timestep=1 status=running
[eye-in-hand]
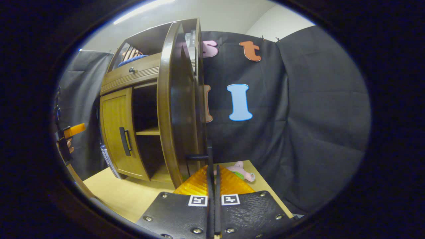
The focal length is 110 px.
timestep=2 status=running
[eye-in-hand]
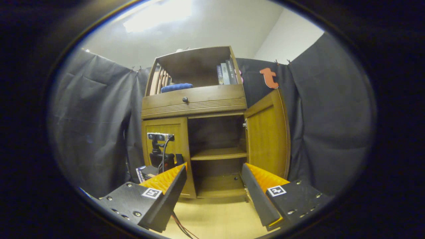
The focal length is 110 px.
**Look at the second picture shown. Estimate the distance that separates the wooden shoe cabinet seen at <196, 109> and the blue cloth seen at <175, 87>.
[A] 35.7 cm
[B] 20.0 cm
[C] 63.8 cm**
B

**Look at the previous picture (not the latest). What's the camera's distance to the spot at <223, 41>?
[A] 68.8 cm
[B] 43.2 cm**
A

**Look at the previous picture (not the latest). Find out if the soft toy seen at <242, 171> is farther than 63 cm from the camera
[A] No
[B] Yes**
A

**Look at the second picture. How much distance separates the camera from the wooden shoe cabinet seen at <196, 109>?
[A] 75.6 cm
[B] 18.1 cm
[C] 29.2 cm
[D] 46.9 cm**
D

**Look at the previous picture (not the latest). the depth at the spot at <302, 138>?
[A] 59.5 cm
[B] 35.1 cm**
A

